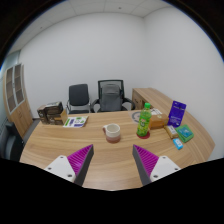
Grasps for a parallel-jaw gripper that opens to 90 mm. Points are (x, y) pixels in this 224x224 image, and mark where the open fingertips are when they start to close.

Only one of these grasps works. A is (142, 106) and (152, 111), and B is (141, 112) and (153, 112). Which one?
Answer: A

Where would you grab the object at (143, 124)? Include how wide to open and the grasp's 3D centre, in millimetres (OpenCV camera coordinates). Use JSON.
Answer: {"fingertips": [[140, 107], [152, 112]], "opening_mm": 73, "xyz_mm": [173, -9, 428]}

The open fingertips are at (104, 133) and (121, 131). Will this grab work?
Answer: Yes

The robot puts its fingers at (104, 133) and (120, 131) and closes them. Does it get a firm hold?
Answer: Yes

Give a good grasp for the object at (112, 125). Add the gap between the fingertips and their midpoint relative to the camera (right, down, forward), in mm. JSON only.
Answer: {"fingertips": [[104, 132], [121, 132]], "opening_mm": 90, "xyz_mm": [2, 111, 459]}

